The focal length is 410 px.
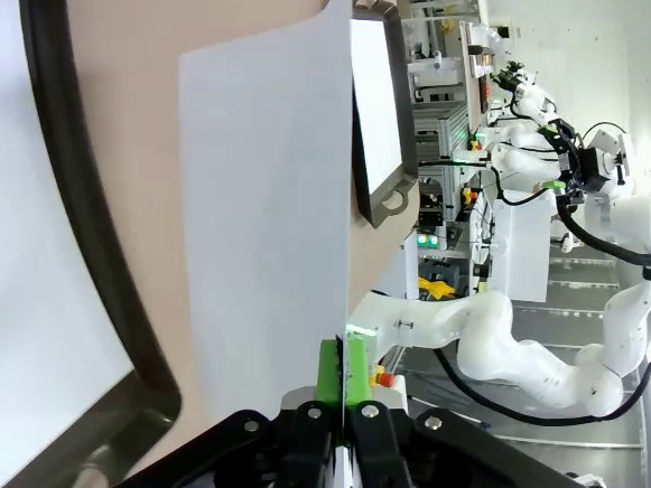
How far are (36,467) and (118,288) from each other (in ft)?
0.513

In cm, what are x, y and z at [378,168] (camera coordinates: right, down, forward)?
(9.6, -13.8, 72.6)

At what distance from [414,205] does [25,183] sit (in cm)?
86.4

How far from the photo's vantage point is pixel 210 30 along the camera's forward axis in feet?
1.139

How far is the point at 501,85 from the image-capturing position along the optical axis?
2.117m

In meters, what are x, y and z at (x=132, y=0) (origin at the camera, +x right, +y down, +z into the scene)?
(-0.159, -0.199, 0.263)

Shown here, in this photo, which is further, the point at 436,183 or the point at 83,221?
the point at 436,183

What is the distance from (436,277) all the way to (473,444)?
3.101m

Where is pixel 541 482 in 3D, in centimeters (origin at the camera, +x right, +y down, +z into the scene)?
(4.8, 5.3, 7.0)

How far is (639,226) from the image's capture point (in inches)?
23.56

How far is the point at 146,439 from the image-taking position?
290 mm

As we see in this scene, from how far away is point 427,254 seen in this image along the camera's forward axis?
2.989 meters

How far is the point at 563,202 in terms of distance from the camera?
60.9 cm

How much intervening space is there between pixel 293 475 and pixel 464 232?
106.40 inches

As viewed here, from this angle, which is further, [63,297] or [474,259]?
[474,259]

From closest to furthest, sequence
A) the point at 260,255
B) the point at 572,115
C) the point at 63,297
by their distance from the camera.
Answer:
the point at 260,255, the point at 63,297, the point at 572,115

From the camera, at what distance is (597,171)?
58.4 cm

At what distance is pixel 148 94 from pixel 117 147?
0.177 ft

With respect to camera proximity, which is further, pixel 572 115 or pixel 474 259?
pixel 572 115

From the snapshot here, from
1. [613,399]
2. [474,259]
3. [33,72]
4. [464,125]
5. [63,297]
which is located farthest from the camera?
[474,259]

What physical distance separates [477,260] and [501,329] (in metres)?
1.801

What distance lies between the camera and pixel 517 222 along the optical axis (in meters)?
2.322

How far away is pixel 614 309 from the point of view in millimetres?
731
